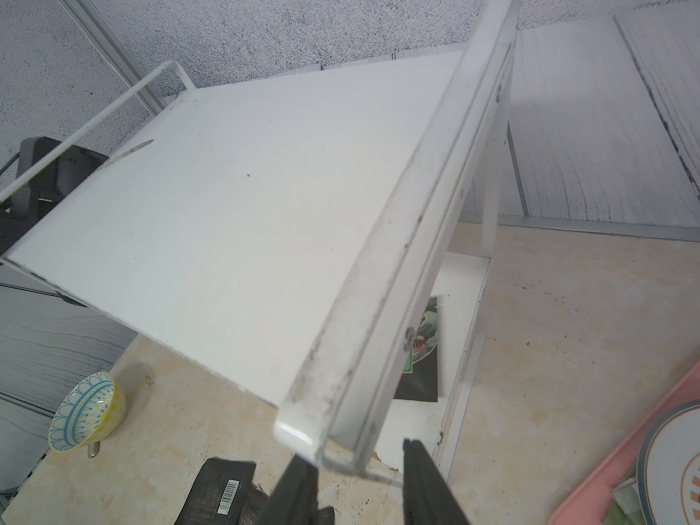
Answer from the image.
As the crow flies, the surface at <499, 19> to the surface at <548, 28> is 12 in.
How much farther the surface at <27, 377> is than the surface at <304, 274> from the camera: 18 in.
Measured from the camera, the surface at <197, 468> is 17 in away.
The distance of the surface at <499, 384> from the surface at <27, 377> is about 32 in.
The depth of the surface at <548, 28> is 13 in.
